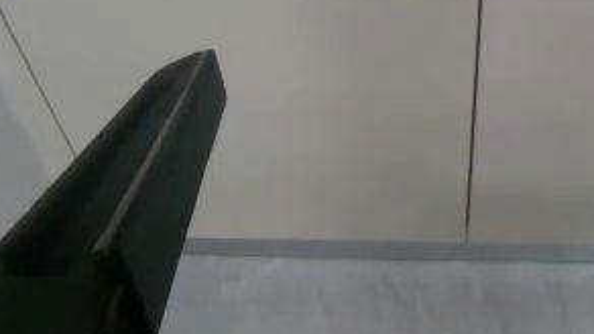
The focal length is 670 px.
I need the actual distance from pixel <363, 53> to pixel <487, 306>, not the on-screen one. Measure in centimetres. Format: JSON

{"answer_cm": 40}

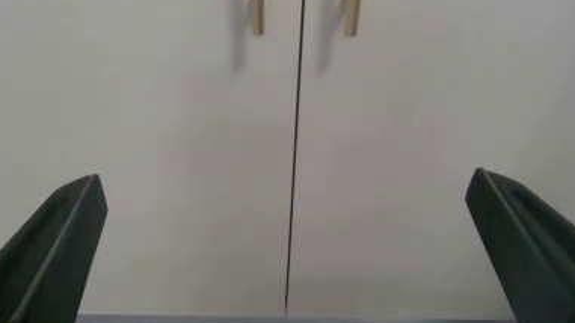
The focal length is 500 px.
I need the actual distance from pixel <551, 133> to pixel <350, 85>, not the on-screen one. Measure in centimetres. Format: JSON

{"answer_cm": 21}

